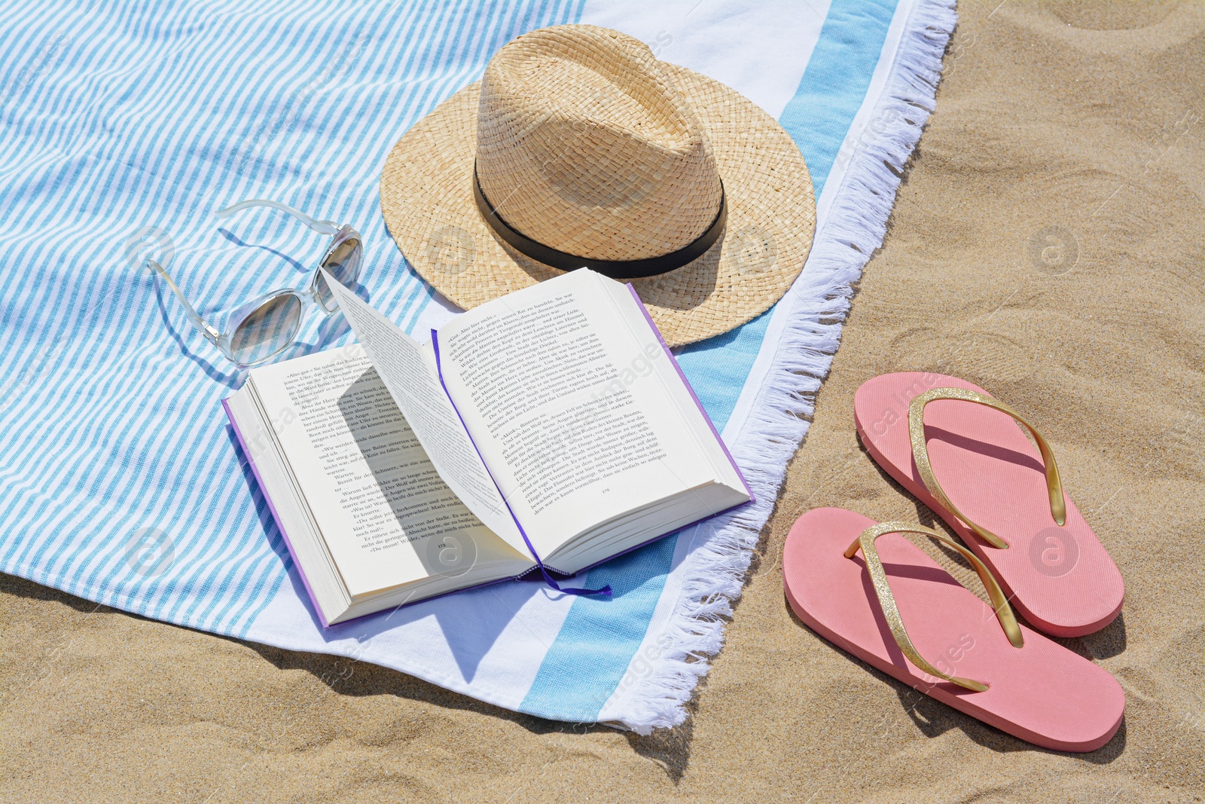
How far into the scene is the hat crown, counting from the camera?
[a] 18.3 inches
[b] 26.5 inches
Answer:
b
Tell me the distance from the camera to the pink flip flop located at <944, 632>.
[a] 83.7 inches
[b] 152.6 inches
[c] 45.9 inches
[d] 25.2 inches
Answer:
d
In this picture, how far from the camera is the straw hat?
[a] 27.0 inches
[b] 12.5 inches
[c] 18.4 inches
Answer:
a
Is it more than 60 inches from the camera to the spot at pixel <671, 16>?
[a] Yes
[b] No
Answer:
b
